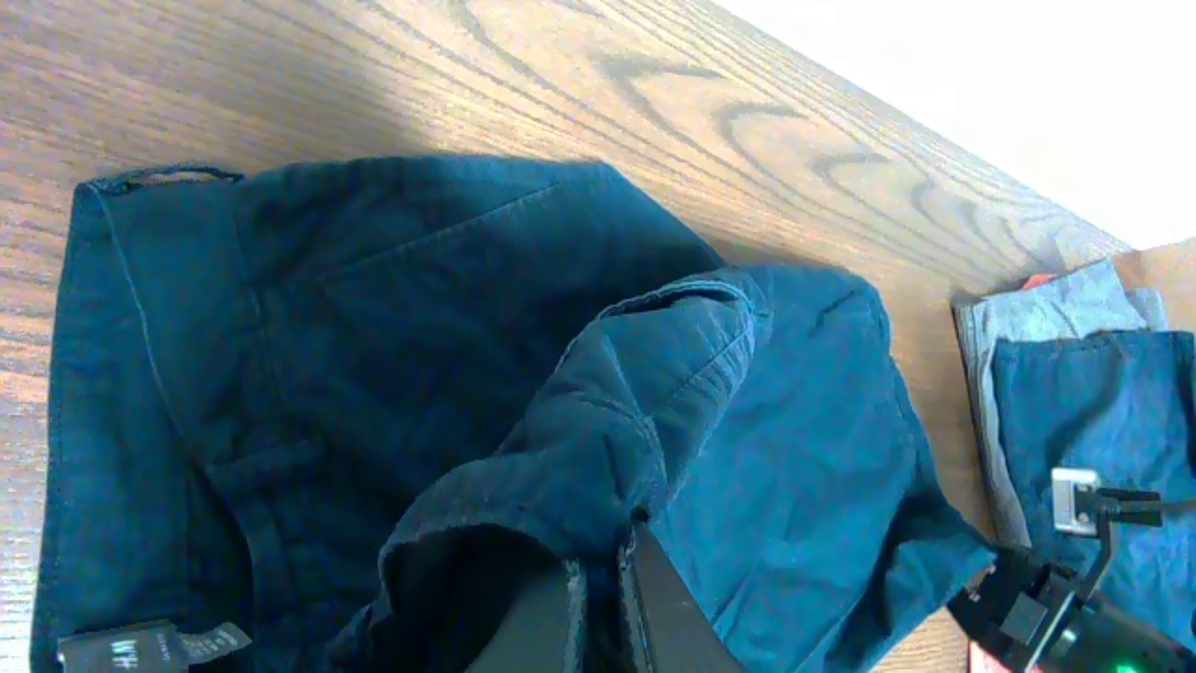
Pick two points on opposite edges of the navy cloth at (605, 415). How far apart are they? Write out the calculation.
Real size ≈ 51.4 cm
Edges: (51, 415), (912, 415)
Size in the image = 912 − 51 = 861 px
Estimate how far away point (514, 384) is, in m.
0.32
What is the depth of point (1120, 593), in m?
0.54
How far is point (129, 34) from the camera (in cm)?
25.4
